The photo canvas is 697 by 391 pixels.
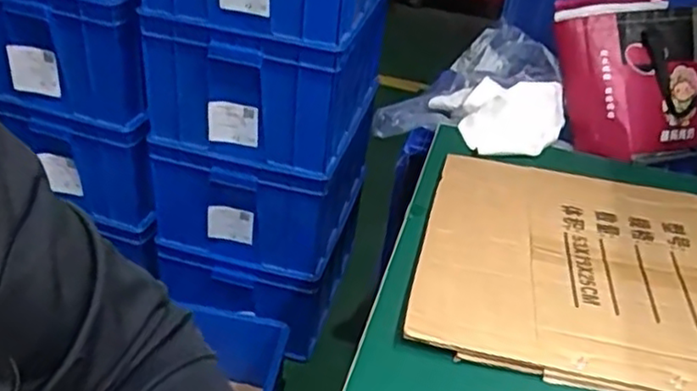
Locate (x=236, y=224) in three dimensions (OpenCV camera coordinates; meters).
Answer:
(-0.252, 0.066, 1.505)

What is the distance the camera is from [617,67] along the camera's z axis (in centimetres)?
101.8

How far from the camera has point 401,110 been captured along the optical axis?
3.746ft

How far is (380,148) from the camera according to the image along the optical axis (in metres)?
2.032

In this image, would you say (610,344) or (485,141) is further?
(485,141)

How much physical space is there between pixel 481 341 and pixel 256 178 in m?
0.839

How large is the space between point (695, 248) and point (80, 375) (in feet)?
2.395

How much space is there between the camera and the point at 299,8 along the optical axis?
1.208m

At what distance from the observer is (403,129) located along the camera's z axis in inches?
43.29

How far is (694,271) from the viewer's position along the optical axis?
0.784 m

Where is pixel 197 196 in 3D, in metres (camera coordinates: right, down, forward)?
(-0.335, 0.003, 1.493)

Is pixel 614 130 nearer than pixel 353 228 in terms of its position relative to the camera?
Yes

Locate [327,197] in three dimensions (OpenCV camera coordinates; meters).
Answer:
(-0.044, 0.005, 1.432)

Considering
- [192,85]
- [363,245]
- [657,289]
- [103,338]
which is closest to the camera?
[103,338]

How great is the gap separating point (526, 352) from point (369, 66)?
1086 millimetres

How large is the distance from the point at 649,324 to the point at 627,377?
8.8cm

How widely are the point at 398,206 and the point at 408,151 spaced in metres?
0.096

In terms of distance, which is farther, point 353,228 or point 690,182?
point 353,228

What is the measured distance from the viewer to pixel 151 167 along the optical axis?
1484 millimetres

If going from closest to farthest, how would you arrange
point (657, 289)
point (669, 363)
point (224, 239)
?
point (669, 363), point (657, 289), point (224, 239)

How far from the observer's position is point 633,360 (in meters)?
0.655

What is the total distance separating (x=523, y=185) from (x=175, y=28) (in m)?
0.756

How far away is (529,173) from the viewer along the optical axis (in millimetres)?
947
